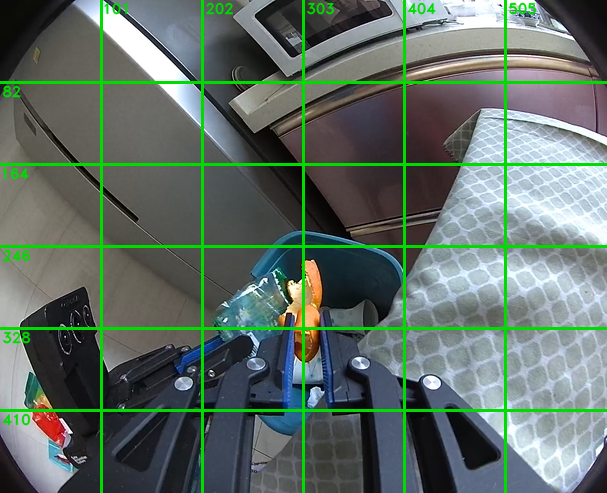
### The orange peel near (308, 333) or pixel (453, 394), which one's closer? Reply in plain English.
Pixel (453, 394) sits closer.

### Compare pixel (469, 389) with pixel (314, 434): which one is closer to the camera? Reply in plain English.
It's pixel (469, 389).

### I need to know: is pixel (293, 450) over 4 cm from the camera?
Yep

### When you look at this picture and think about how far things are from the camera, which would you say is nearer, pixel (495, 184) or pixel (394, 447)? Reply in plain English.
Pretty sure it's pixel (394, 447).

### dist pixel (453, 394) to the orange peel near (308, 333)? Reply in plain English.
The distance is about 7.3 cm.

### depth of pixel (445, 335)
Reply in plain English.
It's about 9.1 cm away.

